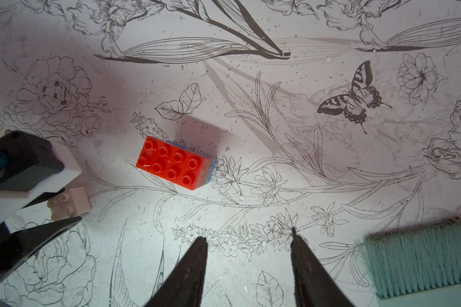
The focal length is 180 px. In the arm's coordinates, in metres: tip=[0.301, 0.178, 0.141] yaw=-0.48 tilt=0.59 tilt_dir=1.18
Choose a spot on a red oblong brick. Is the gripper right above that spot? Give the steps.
Red oblong brick: at (170, 161)
Going straight down, the gripper lands at: (255, 202)
Offset right in the picture ≈ -0.084 m
Offset up in the picture ≈ 0.044 m
Picture right, in the arm's axes = (cos(yaw), sin(yaw)) = (cos(-0.48), sin(-0.48)) = (0.887, -0.462)
Picture up, in the arm's axes = (-sin(yaw), cos(yaw)) = (0.462, 0.887)
Move = offset right · picture right + offset up · picture up = -0.084 · (0.887, -0.462) + 0.044 · (0.462, 0.887) = (-0.054, 0.078) m
New position = tip + move = (0.301, 0.178) + (-0.054, 0.078) = (0.247, 0.256) m
Distance to move = √((-0.054)² + 0.078²) = 0.095 m
Lined up (within 0.02 m)? 0.095 ≥ 0.02, so no
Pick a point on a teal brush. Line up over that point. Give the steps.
Teal brush: at (420, 260)
Going straight down, the gripper lands at: (255, 202)
Offset right in the picture ≈ 0.191 m
Offset up in the picture ≈ -0.056 m
Picture right, in the arm's axes = (cos(yaw), sin(yaw)) = (cos(-0.48), sin(-0.48)) = (0.887, -0.462)
Picture up, in the arm's axes = (-sin(yaw), cos(yaw)) = (0.462, 0.887)
Move = offset right · picture right + offset up · picture up = 0.191 · (0.887, -0.462) + (-0.056) · (0.462, 0.887) = (0.144, -0.138) m
New position = tip + move = (0.301, 0.178) + (0.144, -0.138) = (0.445, 0.040) m
Distance to move = √(0.144² + (-0.138)²) = 0.199 m
Lined up to begin with (within 0.02 m)? 0.199 ≥ 0.02, so no
